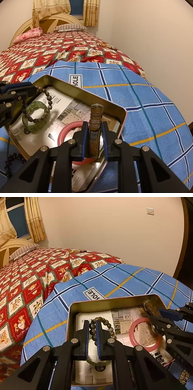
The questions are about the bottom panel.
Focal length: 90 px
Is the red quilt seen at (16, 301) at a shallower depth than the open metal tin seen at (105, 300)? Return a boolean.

false

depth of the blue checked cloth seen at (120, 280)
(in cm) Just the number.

27.8

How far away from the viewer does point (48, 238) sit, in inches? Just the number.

64.4

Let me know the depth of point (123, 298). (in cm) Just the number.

17.8

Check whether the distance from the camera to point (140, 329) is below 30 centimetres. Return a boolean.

true

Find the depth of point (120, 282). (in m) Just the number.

0.272

